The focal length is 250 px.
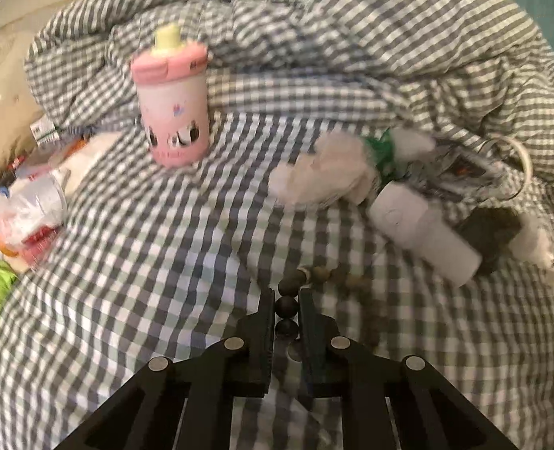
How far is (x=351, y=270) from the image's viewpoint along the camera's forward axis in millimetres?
167

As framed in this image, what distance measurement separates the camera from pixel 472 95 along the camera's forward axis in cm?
24.2

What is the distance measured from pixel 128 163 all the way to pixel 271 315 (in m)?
0.276

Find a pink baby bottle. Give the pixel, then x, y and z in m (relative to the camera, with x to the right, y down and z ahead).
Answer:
(172,96), at (-0.104, -0.127, 0.205)

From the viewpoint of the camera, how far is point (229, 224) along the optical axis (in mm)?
197

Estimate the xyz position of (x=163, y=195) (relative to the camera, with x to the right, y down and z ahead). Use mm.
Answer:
(-110, -29, 220)

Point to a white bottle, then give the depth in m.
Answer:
(422, 232), 0.157 m

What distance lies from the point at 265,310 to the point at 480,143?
41.0 cm

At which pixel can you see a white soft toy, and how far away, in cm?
(326, 172), 19.2 cm

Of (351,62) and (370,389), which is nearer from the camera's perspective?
(370,389)

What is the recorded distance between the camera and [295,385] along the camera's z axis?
118 mm

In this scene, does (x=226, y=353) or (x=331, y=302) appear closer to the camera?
(x=226, y=353)

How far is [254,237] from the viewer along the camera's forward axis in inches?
7.29

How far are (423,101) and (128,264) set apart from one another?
1.346ft

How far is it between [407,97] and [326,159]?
0.212 m

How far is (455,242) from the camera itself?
0.493ft

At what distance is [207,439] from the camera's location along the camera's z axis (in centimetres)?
3.8

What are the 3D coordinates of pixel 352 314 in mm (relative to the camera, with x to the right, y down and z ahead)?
(48, 57, 145)

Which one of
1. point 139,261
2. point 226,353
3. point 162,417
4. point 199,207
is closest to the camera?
point 162,417

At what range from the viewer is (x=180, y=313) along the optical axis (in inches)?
5.75
